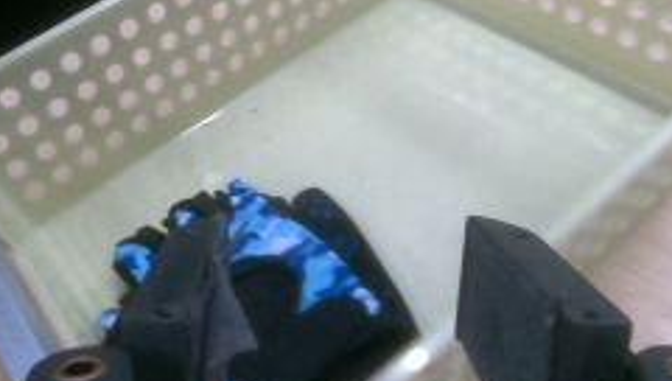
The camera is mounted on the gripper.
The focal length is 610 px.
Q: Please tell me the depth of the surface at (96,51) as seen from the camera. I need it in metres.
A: I'd say 0.270 metres.
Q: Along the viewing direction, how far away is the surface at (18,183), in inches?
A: It's roughly 10.7 inches from the lens.
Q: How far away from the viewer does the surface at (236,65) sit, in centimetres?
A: Estimated at 32.7 centimetres.
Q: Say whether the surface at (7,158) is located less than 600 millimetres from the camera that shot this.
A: yes
